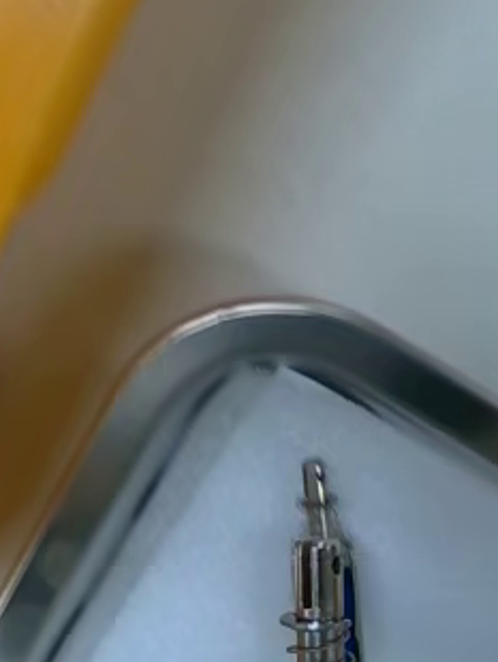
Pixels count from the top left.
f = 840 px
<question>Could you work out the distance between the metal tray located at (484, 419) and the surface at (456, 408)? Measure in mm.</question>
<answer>6 mm</answer>
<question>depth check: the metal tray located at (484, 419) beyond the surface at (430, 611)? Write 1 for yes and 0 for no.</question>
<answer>0</answer>
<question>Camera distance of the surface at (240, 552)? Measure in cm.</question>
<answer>20.5 cm</answer>
